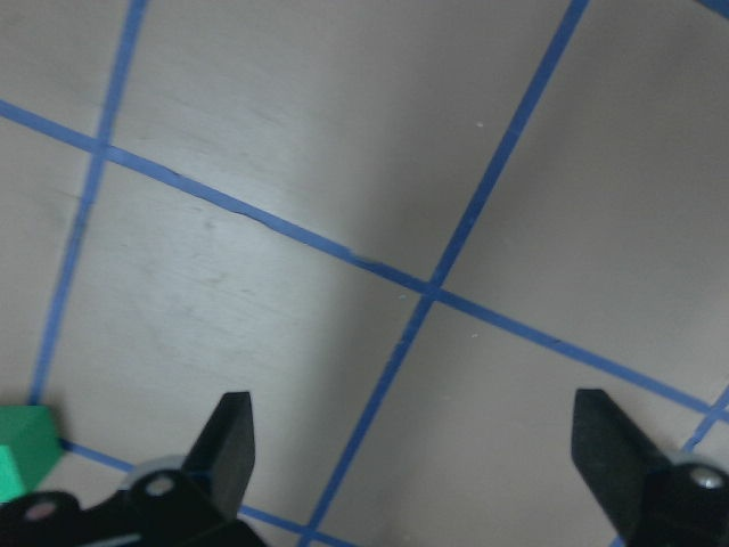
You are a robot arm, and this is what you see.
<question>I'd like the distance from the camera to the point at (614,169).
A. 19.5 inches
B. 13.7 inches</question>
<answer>B</answer>
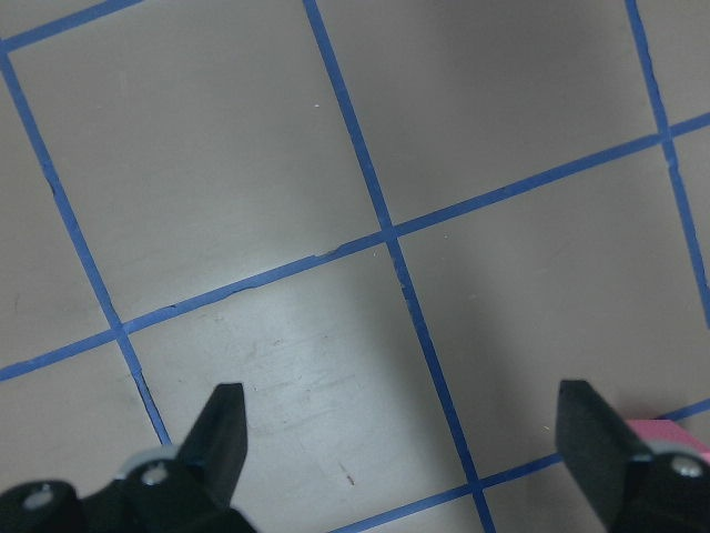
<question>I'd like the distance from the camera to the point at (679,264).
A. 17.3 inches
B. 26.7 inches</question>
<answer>A</answer>
